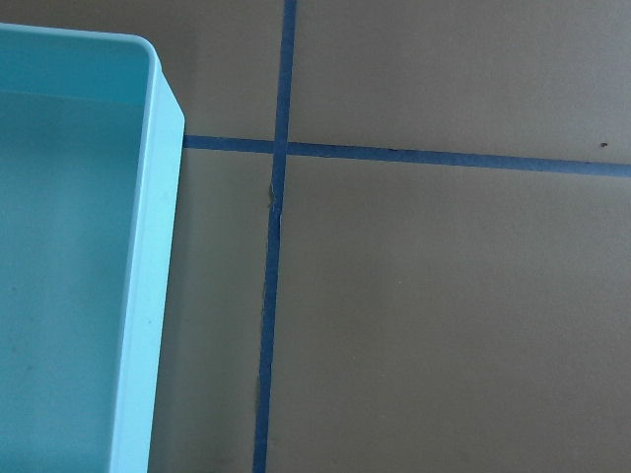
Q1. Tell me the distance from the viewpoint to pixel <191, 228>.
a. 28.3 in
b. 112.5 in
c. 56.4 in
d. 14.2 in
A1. d.

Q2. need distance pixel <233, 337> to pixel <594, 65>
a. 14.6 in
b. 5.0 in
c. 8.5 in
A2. a.

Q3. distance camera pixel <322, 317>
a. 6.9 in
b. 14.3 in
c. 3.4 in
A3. b.

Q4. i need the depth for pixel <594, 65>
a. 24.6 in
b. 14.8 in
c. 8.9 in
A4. b.

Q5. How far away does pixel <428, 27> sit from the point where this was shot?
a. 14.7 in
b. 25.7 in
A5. a.

